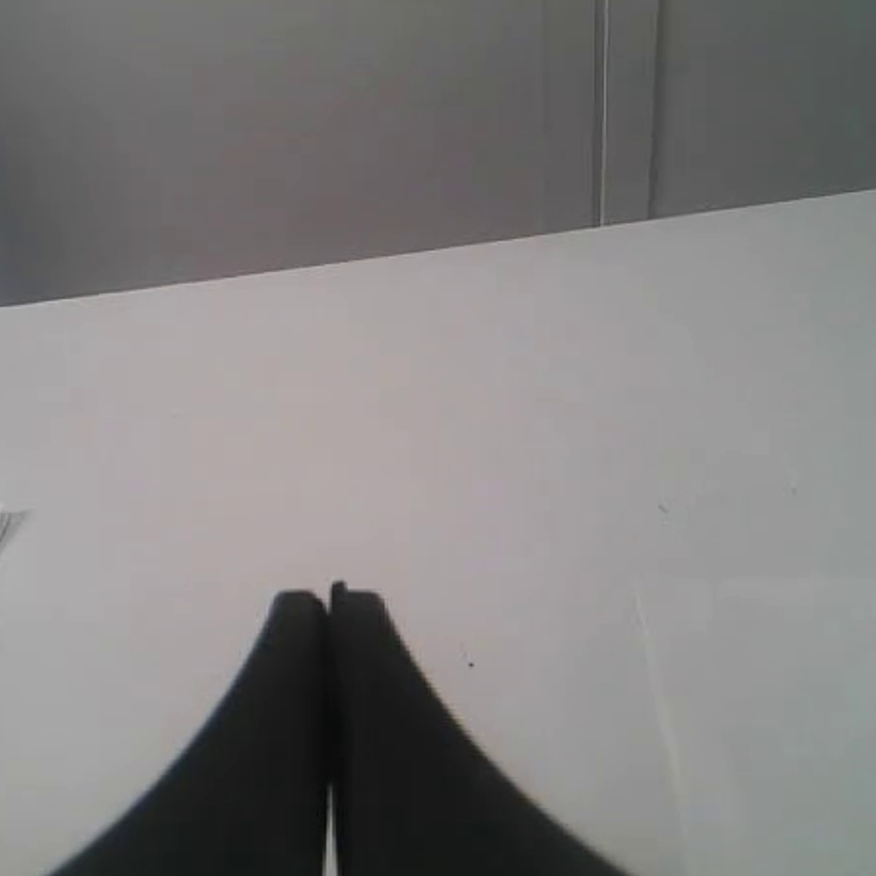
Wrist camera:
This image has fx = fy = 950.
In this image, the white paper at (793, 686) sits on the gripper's right.
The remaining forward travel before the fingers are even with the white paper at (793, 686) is 17 centimeters.
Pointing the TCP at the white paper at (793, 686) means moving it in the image down.
